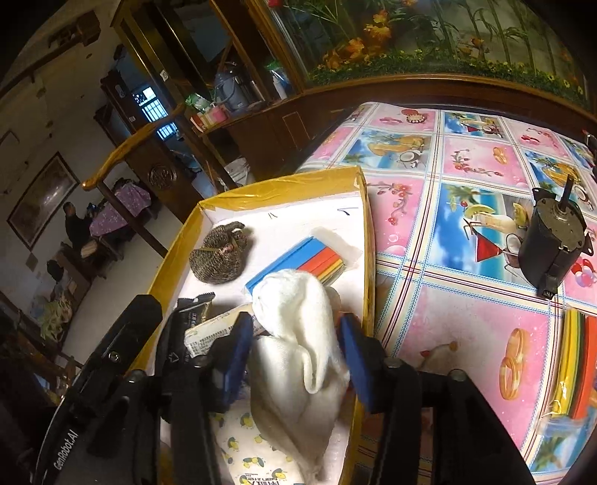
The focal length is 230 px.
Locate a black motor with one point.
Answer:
[552,243]

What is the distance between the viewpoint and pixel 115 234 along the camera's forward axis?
2828 mm

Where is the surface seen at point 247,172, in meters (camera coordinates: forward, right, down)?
(1.752, -0.387, -0.694)

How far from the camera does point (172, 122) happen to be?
63.2 cm

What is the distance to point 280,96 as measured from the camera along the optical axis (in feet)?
3.95

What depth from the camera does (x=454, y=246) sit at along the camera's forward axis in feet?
0.57

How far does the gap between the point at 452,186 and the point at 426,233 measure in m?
0.09

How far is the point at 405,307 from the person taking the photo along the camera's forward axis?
0.16 meters

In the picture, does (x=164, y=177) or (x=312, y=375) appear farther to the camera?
(x=164, y=177)

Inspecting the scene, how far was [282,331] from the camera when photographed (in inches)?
4.31

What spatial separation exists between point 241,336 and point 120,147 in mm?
807

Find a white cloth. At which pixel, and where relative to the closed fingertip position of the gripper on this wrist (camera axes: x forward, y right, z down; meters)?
(299, 336), offset (-0.018, 0.001, 0.003)

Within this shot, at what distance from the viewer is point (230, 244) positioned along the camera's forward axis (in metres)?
0.24

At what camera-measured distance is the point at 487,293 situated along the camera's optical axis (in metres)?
0.14

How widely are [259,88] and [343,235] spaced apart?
150.0 cm

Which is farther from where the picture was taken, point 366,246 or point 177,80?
point 177,80

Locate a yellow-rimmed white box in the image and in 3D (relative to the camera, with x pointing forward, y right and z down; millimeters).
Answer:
(280,190), at (275, -18, -83)

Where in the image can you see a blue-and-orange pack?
(321, 257)

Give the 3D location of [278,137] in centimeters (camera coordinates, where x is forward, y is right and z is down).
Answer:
(132.3, -10.6, -77.3)

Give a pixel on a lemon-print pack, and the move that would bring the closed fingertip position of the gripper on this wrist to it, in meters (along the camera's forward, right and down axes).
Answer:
(243, 440), offset (-0.029, -0.032, 0.071)

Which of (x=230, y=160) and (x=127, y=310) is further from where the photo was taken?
(x=230, y=160)

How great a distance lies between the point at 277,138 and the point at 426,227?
1.37 meters
